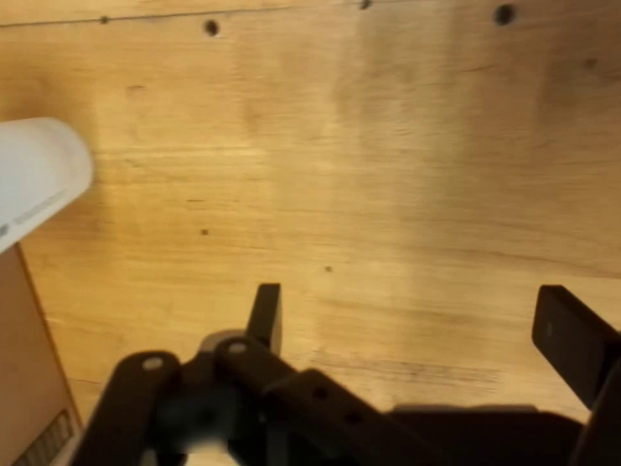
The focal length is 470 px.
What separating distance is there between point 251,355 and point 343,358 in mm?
255

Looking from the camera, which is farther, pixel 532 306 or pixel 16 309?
pixel 16 309

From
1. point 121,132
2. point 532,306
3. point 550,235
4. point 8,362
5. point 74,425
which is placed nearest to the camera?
point 550,235

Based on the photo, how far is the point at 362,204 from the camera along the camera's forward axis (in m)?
0.297

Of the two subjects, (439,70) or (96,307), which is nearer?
(439,70)

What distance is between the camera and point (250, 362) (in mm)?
109

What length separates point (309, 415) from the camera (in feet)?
0.277

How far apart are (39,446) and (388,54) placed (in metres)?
0.441

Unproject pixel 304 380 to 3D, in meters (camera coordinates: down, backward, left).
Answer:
(0.030, -0.095, 0.001)

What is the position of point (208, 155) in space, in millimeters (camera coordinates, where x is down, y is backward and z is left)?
(-51, -312, 67)

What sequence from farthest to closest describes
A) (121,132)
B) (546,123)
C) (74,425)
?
(74,425) > (121,132) > (546,123)

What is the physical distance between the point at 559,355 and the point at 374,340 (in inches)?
8.05

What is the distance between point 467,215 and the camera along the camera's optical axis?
0.927ft

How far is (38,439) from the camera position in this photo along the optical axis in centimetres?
42.9

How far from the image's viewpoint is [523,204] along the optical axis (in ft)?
0.890

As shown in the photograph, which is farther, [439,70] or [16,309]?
[16,309]

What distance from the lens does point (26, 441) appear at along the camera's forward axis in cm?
41.4

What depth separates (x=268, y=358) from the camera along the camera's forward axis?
0.111 meters

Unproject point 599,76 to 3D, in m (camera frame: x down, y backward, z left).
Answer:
(-0.078, -0.234, -0.144)

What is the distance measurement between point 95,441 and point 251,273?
10.19 inches

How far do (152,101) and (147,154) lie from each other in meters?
0.037

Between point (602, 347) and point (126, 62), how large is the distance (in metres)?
0.295

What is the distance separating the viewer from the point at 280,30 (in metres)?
0.266
